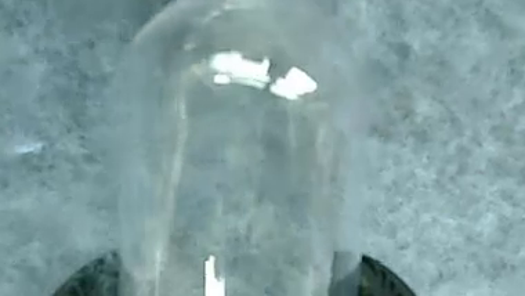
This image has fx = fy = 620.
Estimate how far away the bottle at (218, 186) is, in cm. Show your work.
Actual size: about 4.4 cm
Opposite edges: (121, 188), (347, 184)
Size in the image = sqrt((347 - 121)^2 + (188 - 184)^2) = 226 px
Distance from the camera = focal length * actual size / size in the image = 620 * 4.4 / 226 = 12.1 cm
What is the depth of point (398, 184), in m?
0.13
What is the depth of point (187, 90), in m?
0.11
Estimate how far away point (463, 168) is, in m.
0.12
